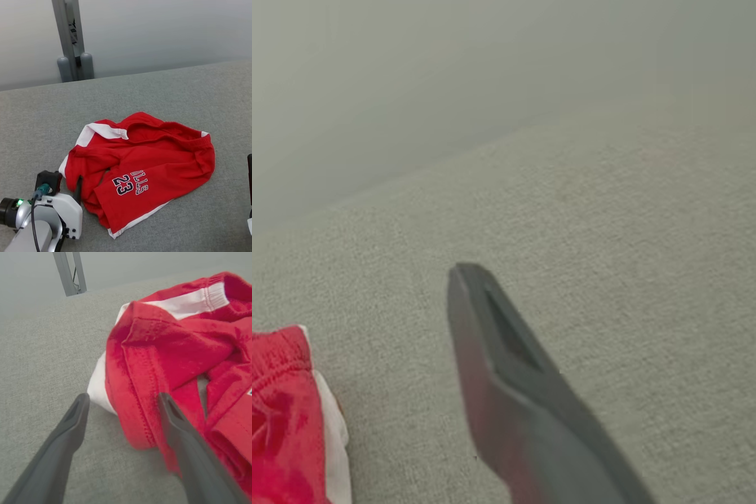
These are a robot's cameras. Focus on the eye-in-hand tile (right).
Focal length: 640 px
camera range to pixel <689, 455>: 209 mm
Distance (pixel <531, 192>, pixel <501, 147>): 62 mm
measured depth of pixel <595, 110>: 400 mm
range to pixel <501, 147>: 389 mm
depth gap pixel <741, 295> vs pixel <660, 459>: 45 mm
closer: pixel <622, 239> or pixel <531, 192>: pixel <622, 239>
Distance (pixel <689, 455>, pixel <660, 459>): 8 mm
